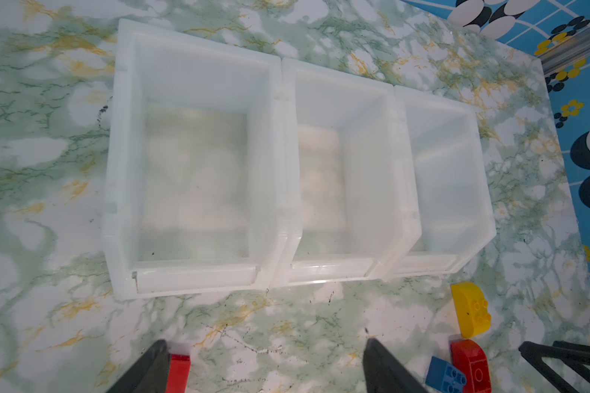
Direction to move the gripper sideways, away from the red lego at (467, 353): left.
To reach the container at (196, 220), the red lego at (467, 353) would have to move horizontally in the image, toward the left.
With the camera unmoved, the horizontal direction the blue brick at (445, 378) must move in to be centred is left.
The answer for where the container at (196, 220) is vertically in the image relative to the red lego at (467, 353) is up.
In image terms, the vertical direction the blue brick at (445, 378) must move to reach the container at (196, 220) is up.
